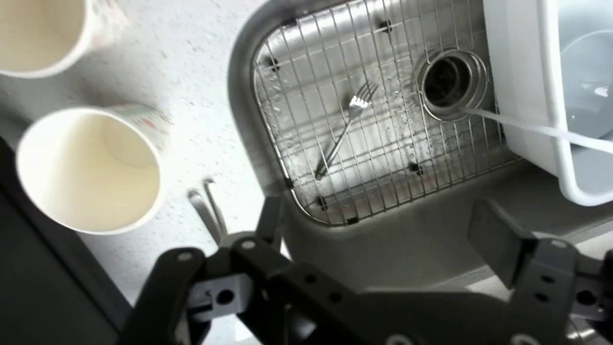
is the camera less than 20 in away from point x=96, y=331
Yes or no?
Yes.

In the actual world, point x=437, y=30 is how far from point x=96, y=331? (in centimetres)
Roughly 60.3 cm.

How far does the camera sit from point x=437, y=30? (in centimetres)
57.8 cm, roughly.

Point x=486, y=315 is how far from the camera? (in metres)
0.087 m or so.

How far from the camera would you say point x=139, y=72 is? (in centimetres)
Roughly 31.8 cm from the viewpoint.

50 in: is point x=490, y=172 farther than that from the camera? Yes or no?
No.

